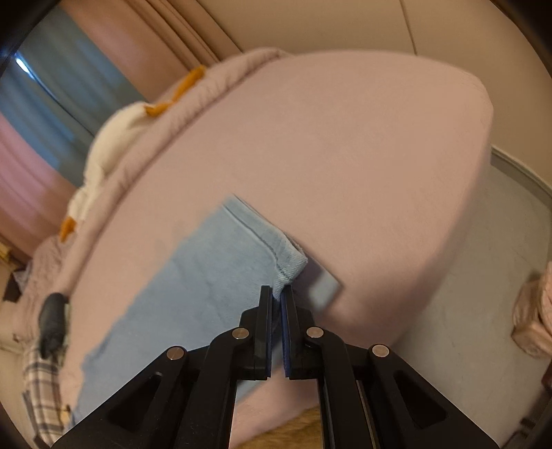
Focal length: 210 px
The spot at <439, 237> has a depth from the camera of 0.114 meters.
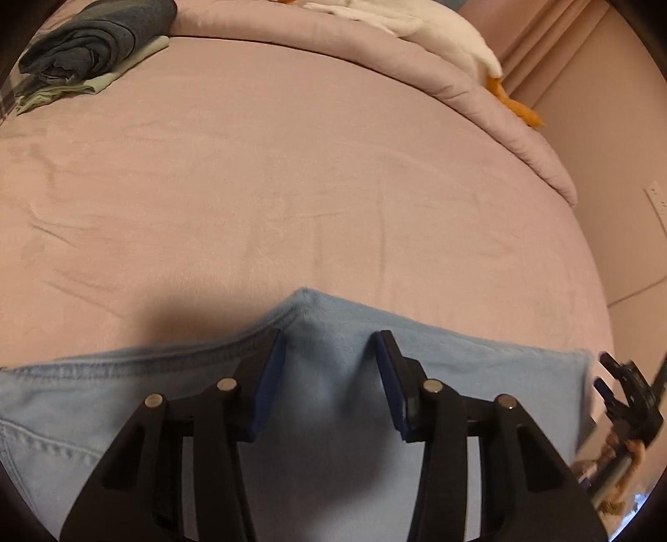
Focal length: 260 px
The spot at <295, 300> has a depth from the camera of 0.122 meters.
